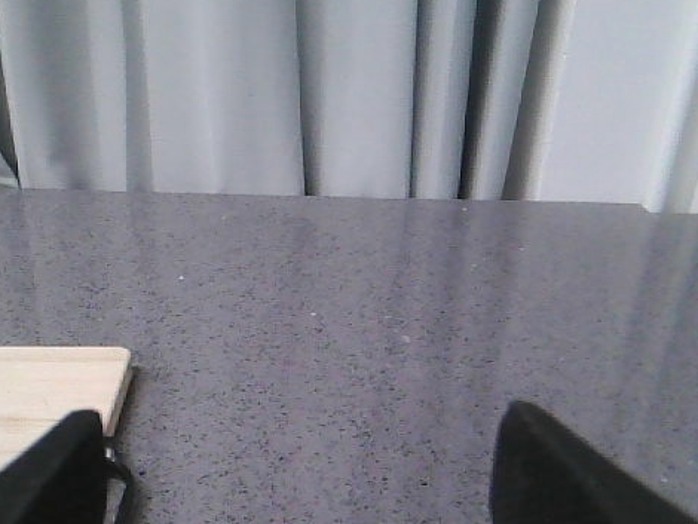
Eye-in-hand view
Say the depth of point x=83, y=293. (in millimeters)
543
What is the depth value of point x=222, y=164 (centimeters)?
73.6
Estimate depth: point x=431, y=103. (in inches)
28.1
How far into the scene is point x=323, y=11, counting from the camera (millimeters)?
688
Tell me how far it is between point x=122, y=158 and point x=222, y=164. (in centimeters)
10.7
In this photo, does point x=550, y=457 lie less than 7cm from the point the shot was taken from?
Nope.
